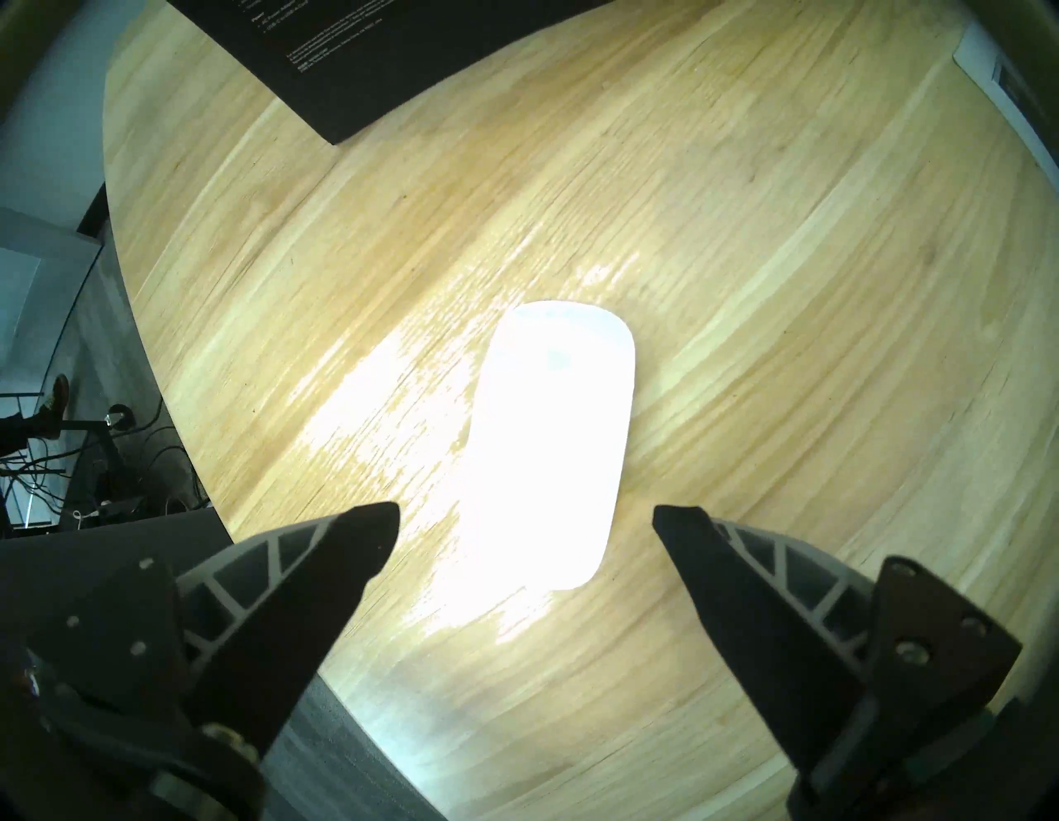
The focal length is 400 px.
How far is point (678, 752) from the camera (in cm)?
14.6
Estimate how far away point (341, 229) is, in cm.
18.7
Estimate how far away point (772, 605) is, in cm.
6.3
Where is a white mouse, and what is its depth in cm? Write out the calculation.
Location: (553, 397)
Opposite edges: (521, 583), (571, 302)
Size in the image = sqrt((571 - 521)^2 + (583 - 302)^2) = 285 px
True size: about 11.4 cm
Distance from the camera = focal length * true size / size in the image = 400 * 11.4 / 285 = 16.0 cm
